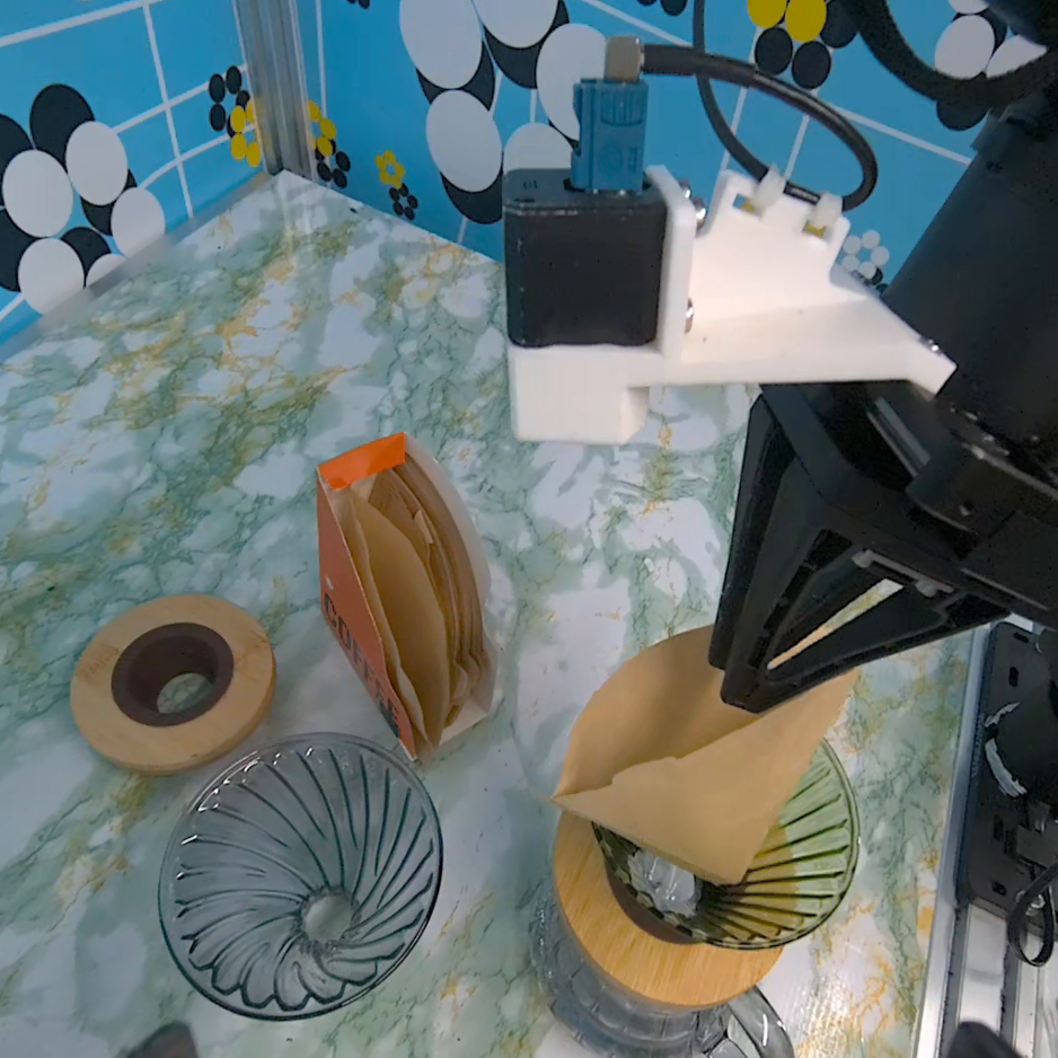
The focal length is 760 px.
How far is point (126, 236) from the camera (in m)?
0.646
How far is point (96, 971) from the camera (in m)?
0.352
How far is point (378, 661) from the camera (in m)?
0.399
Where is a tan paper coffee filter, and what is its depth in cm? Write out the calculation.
Pixel: (681, 772)
Endpoints: (602, 688), (796, 784)
Size in the image = √((796 - 602)² + (784 - 688)²) = 216 px
True size ≈ 7.1 cm
Distance = focal length × true size / size in the image = 760 × 7.1 / 216 = 25.0 cm
